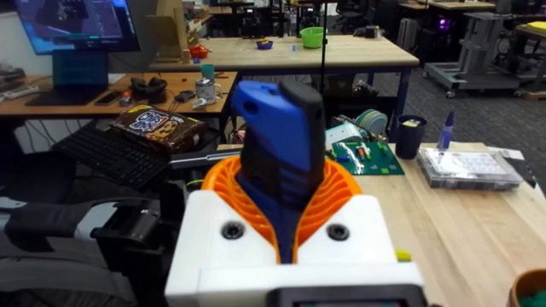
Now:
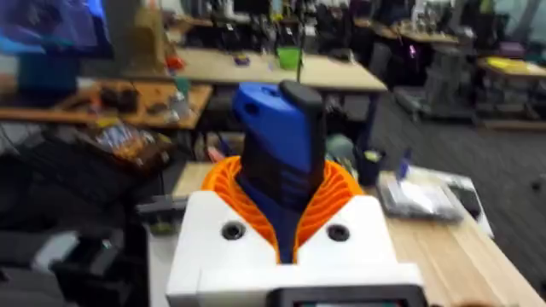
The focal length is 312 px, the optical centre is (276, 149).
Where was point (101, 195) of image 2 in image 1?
[138, 178]
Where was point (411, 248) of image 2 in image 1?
[461, 218]
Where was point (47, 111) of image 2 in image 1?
[81, 105]
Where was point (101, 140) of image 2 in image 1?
[134, 127]
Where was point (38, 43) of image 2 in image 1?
[67, 39]
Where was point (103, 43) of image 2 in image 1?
[128, 35]
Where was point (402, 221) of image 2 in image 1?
[447, 190]
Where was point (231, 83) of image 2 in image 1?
[255, 68]
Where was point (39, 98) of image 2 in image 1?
[74, 94]
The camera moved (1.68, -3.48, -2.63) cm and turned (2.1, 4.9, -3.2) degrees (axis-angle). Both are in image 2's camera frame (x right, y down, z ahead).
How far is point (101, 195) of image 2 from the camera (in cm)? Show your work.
In image 1: (138, 178)
Lens distortion: small
Corrected for the turn = (138, 178) rotated by (-2.1, -4.9, 3.2) degrees = (102, 182)
Shift in y = 182 - 195 = -13 px
Pixels from centre = 182 - 149 = 33 px
Depth = (focal length * move down - pixels from centre * move ahead) / shift = (312 * (-3.48) - 33 * (-2.63)) / (-13) = (-1085.76 - (-86.79)) / (-13) = -998.97 / (-13) = 76.8 cm
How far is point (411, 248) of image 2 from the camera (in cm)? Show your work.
In image 1: (461, 218)
Lens distortion: small
Corrected for the turn = (461, 218) rotated by (-2.1, -4.9, 3.2) degrees = (424, 236)
Shift in x = 424 - 411 = 13 px
Pixels from centre = 424 - 276 = 148 px
Depth = (focal length * move right - pixels from centre * move ahead) / shift = (312 * 1.68 - 148 * (-2.63)) / 13 = (524.16 - (-389.24)) / 13 = 913.4 / 13 = 70.3 cm
